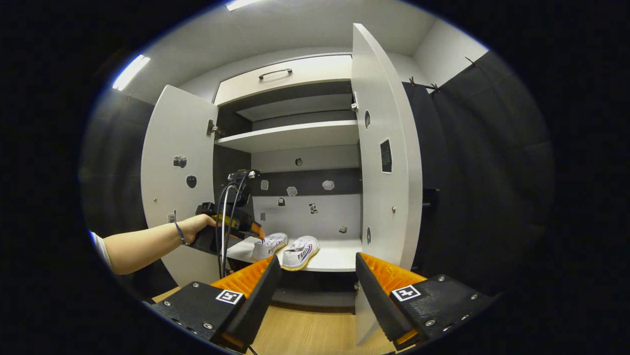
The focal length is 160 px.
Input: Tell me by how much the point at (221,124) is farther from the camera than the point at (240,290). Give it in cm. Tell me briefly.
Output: My estimate is 41.1 centimetres.
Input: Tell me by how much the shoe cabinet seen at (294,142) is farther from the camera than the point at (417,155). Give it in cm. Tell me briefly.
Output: My estimate is 45.8 centimetres.
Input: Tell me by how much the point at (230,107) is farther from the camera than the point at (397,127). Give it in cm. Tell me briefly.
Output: My estimate is 36.7 centimetres.
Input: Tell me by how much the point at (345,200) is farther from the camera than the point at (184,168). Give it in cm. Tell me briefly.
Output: My estimate is 31.2 centimetres.
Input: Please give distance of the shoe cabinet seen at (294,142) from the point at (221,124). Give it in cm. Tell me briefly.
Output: I get 29.4 centimetres.
